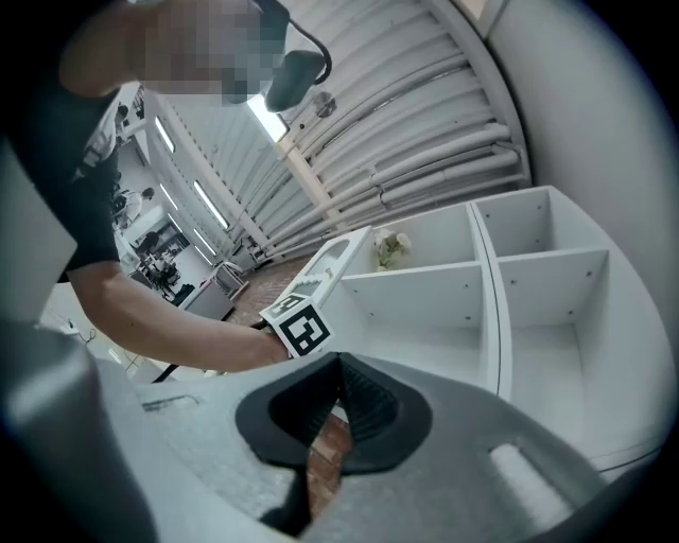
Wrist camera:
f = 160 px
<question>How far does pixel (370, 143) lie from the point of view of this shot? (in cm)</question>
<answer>133.9</answer>
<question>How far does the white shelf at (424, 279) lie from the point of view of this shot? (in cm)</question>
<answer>36.6</answer>
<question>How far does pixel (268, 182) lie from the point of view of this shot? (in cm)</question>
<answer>228.6</answer>
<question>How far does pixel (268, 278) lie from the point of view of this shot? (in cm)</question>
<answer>262.4</answer>
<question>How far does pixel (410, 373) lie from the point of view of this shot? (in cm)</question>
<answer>7.2</answer>
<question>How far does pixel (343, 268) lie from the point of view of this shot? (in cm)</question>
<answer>56.5</answer>
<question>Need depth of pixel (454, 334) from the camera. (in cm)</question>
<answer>40.3</answer>
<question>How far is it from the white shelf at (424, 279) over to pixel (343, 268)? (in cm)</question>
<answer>28.1</answer>
